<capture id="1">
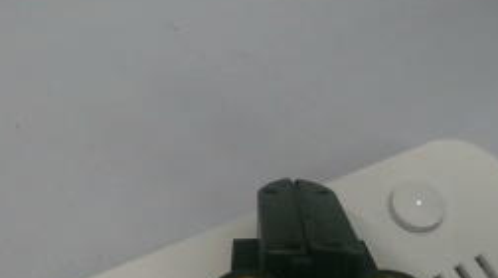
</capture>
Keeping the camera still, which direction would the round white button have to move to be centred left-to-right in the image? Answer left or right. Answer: left
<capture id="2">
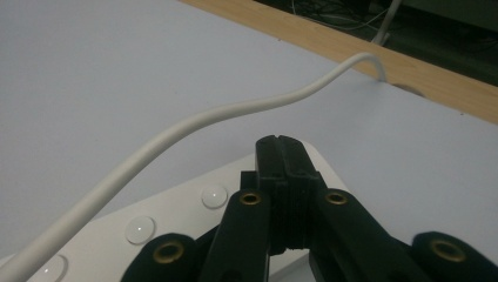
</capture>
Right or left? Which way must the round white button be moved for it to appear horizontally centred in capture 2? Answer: right
